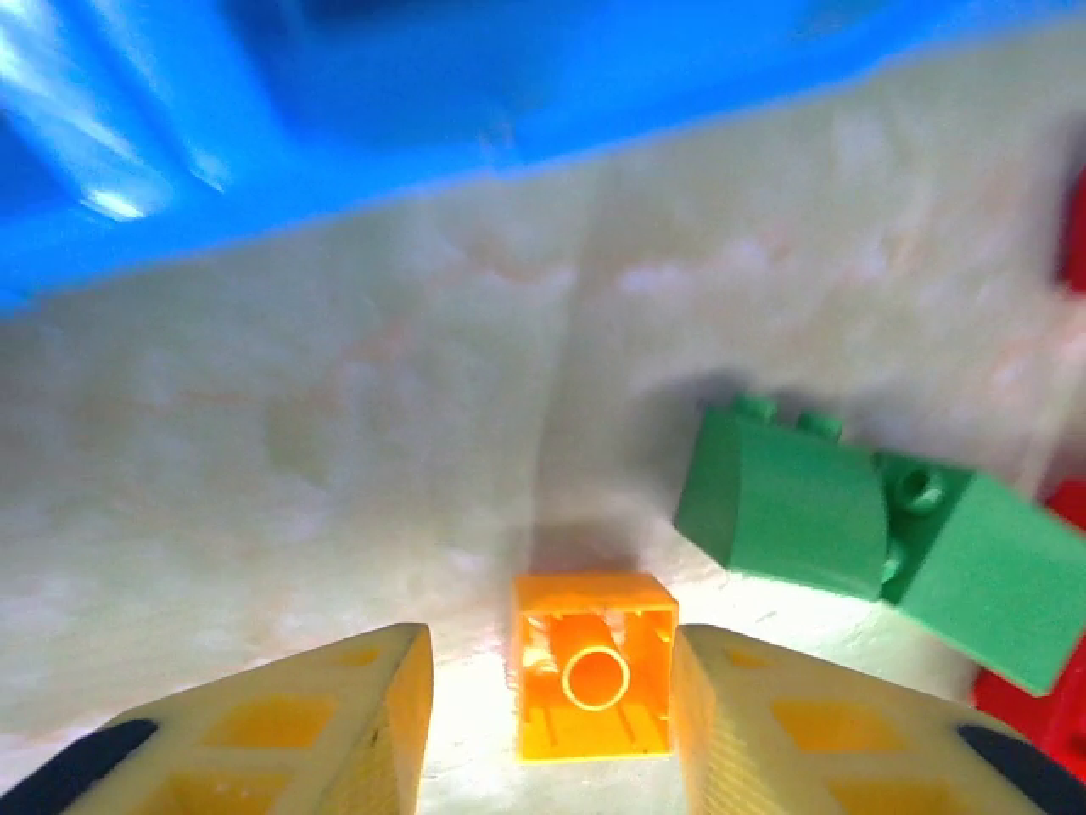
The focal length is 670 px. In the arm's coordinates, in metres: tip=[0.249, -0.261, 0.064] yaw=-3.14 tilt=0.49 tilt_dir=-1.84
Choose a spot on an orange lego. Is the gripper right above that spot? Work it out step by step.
Orange lego: pixel (594, 635)
Going straight down, the gripper lands at: (517, 532)
Gap right in the image ≈ 0.014 m
Gap up in the image ≈ -0.017 m
Image right, in the arm's axes = (cos(yaw), sin(yaw)) = (cos(-3.14), sin(-3.14)) = (-1.000, -0.002)
Image up, in the arm's axes = (-sin(yaw), cos(yaw)) = (0.002, -1.000)
Move = gap right × image right + gap up × image up = 0.014 × (-1.000, -0.002) + (-0.017) × (0.002, -1.000) = (-0.014, 0.017) m
New position = tip + move = (0.249, -0.261) + (-0.014, 0.017) = (0.235, -0.244) m
Distance to move = √((-0.014)² + 0.017²) = 0.022 m
Lined up (within 0.02 m)? 0.022 ≥ 0.02, so no
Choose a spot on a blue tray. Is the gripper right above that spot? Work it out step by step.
Blue tray: pixel (172, 128)
Going straight down, the gripper lands at: (517, 532)
Gap right in the image ≈ -0.046 m
Gap up in the image ≈ 0.061 m
Image right, in the arm's axes = (cos(yaw), sin(yaw)) = (cos(-3.14), sin(-3.14)) = (-1.000, -0.002)
Image up, in the arm's axes = (-sin(yaw), cos(yaw)) = (0.002, -1.000)
Move = gap right × image right + gap up × image up = -0.046 × (-1.000, -0.002) + 0.061 × (0.002, -1.000) = (0.046, -0.061) m
New position = tip + move = (0.249, -0.261) + (0.046, -0.061) = (0.295, -0.322) m
Distance to move = √(0.046² + (-0.061)²) = 0.076 m
Lined up (within 0.02 m)? 0.076 ≥ 0.02, so no
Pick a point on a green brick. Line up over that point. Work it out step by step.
Green brick: pixel (990, 576)
Going straight down, the gripper lands at: (517, 532)
Gap right in the image ≈ 0.089 m
Gap up in the image ≈ -0.003 m
Image right, in the arm's axes = (cos(yaw), sin(yaw)) = (cos(-3.14), sin(-3.14)) = (-1.000, -0.002)
Image up, in the arm's axes = (-sin(yaw), cos(yaw)) = (0.002, -1.000)
Move = gap right × image right + gap up × image up = 0.089 × (-1.000, -0.002) + (-0.003) × (0.002, -1.000) = (-0.089, 0.003) m
New position = tip + move = (0.249, -0.261) + (-0.089, 0.003) = (0.160, -0.258) m
Distance to move = √((-0.089)² + 0.003²) = 0.089 m
Lined up before moving (within 0.02 m)? 0.089 ≥ 0.02, so no
